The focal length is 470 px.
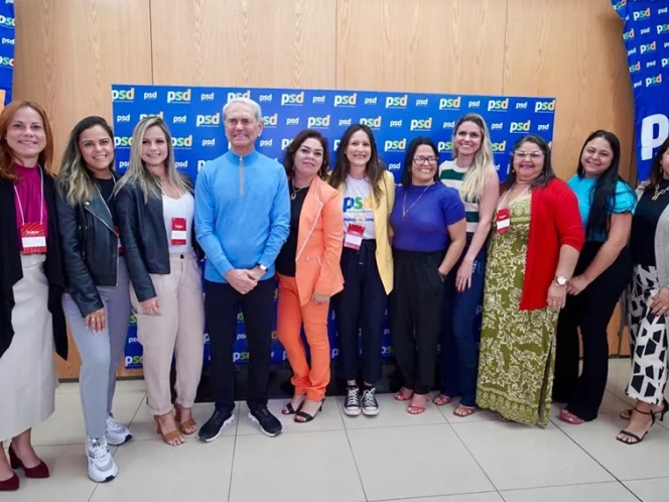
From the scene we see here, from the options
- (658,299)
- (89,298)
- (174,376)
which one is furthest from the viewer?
(174,376)

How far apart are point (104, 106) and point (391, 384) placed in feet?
8.87

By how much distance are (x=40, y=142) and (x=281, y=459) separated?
1872 millimetres

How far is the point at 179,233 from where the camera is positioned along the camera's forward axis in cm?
238

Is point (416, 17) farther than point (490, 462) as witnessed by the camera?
Yes

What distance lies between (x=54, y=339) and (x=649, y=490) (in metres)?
2.87

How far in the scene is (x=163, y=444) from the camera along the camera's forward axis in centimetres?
254

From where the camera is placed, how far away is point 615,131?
3.56 m

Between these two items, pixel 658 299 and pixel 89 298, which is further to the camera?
pixel 658 299

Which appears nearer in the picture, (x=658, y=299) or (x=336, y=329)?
(x=658, y=299)

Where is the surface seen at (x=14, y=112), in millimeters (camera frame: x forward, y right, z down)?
(1918, -1332, -577)

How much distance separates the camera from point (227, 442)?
256 cm

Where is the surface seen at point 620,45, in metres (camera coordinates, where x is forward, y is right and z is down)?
(3.47, 2.11, -1.52)

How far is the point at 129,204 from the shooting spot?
2.24m

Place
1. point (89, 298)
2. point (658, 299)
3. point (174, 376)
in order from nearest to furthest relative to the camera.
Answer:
point (89, 298) < point (658, 299) < point (174, 376)

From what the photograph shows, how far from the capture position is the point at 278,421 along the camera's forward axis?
2657 millimetres

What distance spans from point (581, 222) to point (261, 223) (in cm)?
175

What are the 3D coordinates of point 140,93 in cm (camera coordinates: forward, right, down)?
(297, -125, -101)

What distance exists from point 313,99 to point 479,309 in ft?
5.92

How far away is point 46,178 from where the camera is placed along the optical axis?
6.82ft

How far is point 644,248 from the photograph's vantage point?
261 centimetres

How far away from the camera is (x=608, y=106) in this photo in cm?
352

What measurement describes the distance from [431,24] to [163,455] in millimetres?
3192
